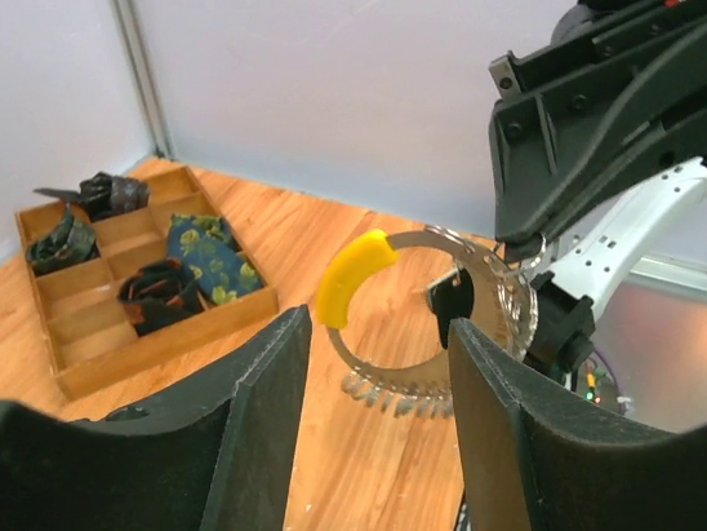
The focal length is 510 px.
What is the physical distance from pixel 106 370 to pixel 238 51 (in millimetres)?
538

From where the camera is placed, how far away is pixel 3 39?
700 mm

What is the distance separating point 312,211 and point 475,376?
0.761 m

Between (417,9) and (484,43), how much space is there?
10.3 centimetres

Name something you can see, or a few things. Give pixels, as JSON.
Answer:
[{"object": "keyring", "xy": [351, 277]}]

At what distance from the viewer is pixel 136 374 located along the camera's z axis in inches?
23.89

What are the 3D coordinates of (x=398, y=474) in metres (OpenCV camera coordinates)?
(0.046, 0.214, 0.515)

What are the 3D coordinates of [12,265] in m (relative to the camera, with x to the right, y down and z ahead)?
(-0.495, 0.000, 0.749)

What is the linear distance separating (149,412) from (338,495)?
47.2cm

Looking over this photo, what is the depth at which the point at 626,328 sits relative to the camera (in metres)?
0.658

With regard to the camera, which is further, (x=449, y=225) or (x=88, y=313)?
(x=449, y=225)

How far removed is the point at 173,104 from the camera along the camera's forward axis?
3.112ft

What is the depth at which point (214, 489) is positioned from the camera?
72 mm

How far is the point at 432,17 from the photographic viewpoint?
2.234ft

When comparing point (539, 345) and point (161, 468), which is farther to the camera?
point (539, 345)

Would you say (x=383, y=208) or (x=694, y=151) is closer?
(x=694, y=151)

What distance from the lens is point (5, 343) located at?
2.109 ft

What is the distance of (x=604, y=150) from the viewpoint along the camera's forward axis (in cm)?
18.5
